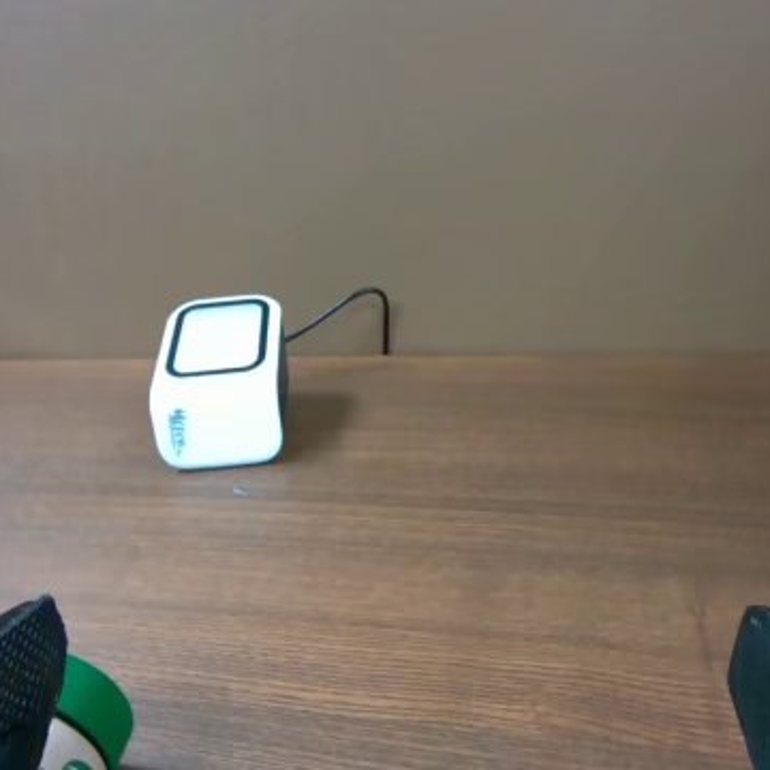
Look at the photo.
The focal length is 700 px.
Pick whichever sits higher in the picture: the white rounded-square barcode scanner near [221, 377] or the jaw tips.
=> The white rounded-square barcode scanner near [221, 377].
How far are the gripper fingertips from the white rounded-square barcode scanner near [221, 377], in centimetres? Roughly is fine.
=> 41 centimetres.
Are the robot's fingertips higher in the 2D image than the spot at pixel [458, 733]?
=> Yes.
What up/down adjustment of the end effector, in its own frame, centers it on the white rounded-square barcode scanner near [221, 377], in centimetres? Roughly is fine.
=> Down 13 centimetres.
